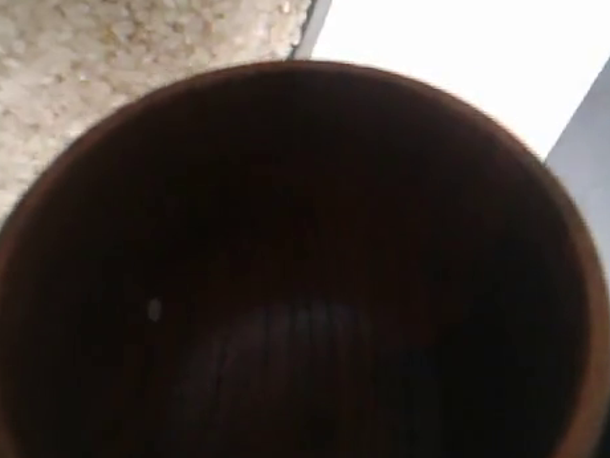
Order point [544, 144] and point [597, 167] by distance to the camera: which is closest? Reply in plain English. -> Between point [544, 144] and point [597, 167], the one closer to the camera is point [544, 144].
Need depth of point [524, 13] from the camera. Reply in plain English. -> Point [524, 13] appears at a camera distance of 327 mm.
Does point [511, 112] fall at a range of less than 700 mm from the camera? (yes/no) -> yes
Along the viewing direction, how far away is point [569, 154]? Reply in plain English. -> The distance between the camera and point [569, 154] comes out to 661 mm.
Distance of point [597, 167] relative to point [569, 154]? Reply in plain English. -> The real-world distance between point [569, 154] and point [597, 167] is approximately 30 mm.
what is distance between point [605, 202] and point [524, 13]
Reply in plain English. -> Taking depth into account, point [605, 202] and point [524, 13] are 369 mm apart.
